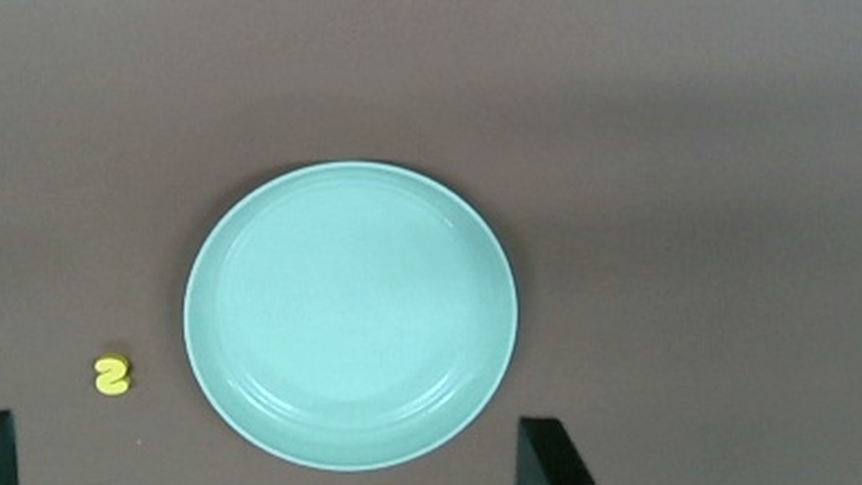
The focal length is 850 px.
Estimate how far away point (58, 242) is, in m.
0.52
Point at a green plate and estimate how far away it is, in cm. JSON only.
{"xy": [352, 312], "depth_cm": 52.4}
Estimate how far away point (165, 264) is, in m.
0.52
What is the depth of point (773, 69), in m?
0.50
